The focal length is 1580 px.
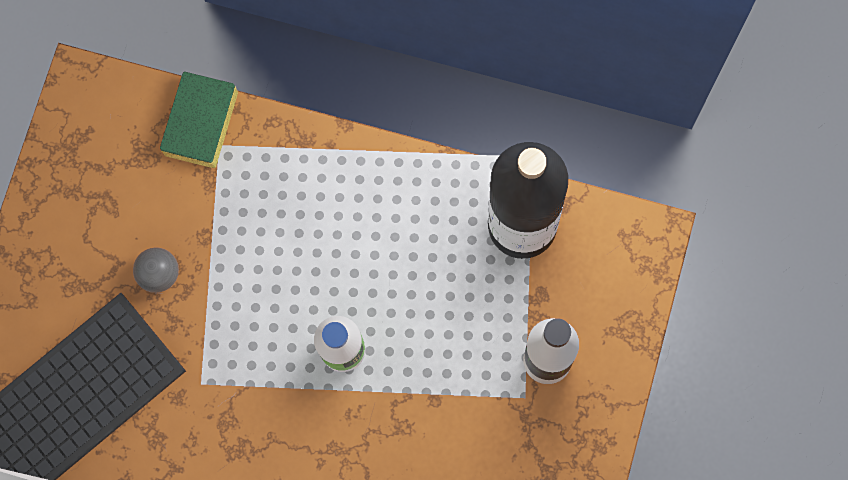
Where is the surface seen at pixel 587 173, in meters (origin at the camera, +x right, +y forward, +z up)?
(0.280, 2.697, 0.114)

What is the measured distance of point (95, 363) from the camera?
1964 mm

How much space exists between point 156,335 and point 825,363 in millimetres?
1193

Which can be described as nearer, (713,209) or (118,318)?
(118,318)

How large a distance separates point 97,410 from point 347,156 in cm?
44.8

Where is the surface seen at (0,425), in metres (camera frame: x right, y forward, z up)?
(-0.525, 1.954, -0.230)

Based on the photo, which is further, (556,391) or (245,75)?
(245,75)

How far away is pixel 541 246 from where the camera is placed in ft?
6.382

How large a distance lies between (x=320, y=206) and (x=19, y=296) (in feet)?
1.306

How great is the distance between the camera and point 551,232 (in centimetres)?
190.2

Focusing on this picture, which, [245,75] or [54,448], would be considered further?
[245,75]

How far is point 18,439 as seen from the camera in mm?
1947

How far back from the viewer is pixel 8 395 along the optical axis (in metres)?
1.958

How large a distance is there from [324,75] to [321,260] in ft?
2.659

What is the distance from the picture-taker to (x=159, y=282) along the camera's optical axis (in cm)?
195.2

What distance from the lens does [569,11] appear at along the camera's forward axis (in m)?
2.333

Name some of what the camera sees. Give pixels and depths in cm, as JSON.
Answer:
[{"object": "ball", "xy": [155, 270], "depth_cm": 194.6}, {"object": "sponge", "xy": [199, 119], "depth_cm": 200.9}]

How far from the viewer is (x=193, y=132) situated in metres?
2.006
